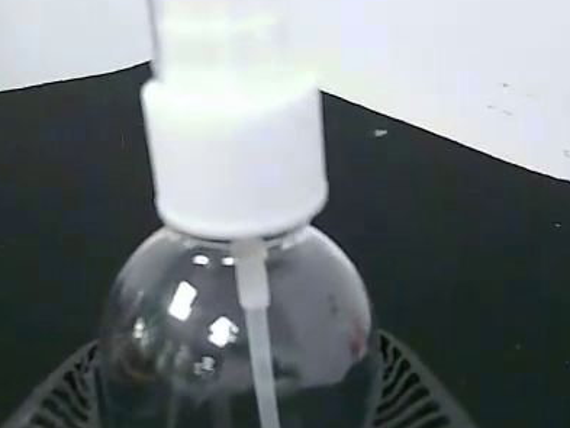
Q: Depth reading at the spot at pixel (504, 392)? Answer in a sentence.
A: The spot at pixel (504, 392) lies at roughly 7.5 inches from the camera.
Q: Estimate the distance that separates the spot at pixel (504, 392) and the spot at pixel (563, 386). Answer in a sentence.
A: Measured point to point, the spot at pixel (504, 392) and the spot at pixel (563, 386) are 0.8 inches apart.
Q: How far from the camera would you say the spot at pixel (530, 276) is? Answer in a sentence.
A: The distance from the camera to the spot at pixel (530, 276) comes out to 9.4 inches.
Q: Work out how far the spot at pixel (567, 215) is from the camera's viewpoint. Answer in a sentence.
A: The estimated depth of the spot at pixel (567, 215) from the camera is 10.8 inches.
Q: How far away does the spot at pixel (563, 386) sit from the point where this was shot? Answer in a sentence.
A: The spot at pixel (563, 386) appears at a camera distance of 7.7 inches.
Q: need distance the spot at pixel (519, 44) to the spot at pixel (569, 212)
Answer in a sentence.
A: The segment joining the spot at pixel (519, 44) and the spot at pixel (569, 212) has a length of 5.1 inches.
